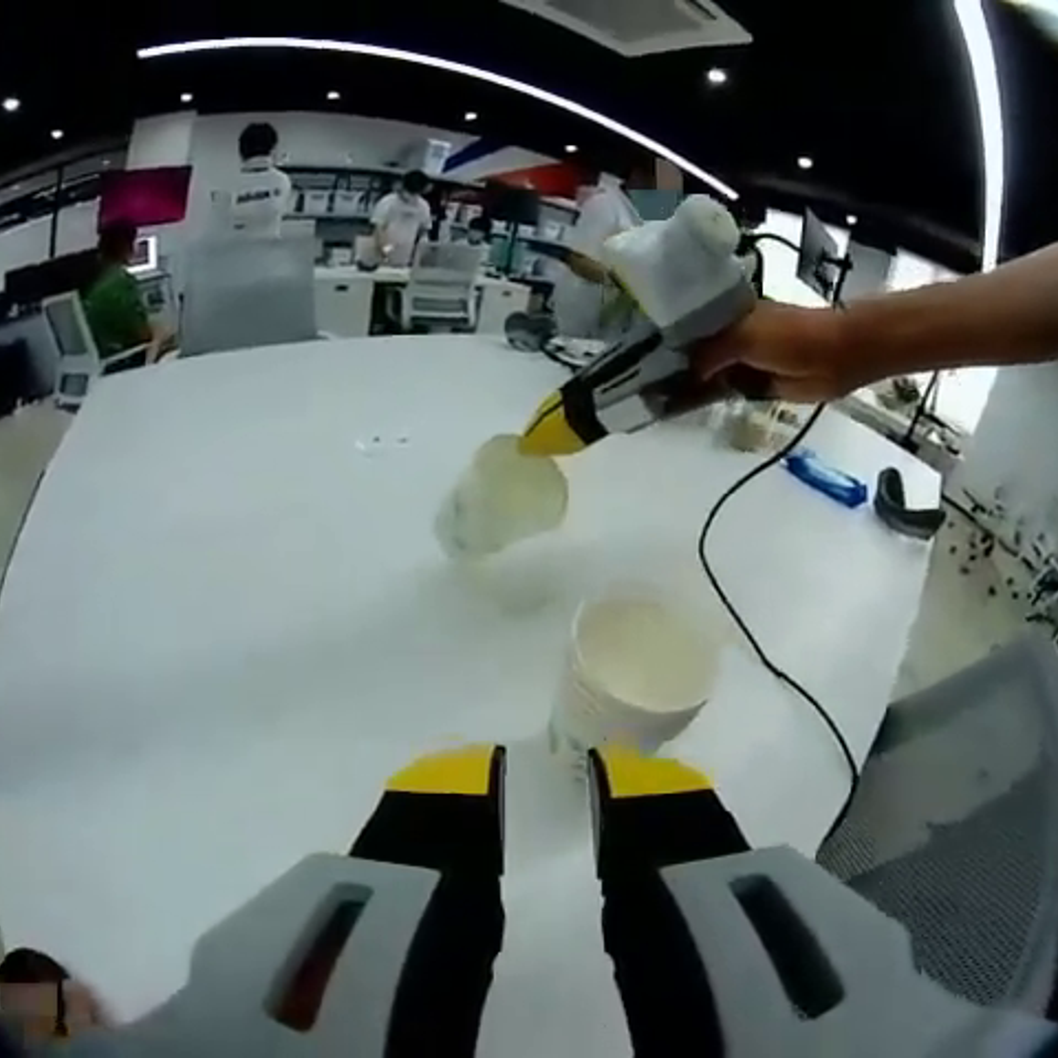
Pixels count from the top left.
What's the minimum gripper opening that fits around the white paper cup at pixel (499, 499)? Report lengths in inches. Close to 2.7 in.
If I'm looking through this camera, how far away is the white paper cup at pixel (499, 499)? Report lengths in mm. It's roughly 301 mm from the lens.
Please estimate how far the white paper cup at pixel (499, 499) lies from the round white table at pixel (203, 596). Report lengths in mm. 252 mm
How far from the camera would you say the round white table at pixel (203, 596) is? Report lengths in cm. It's 29.5 cm away.
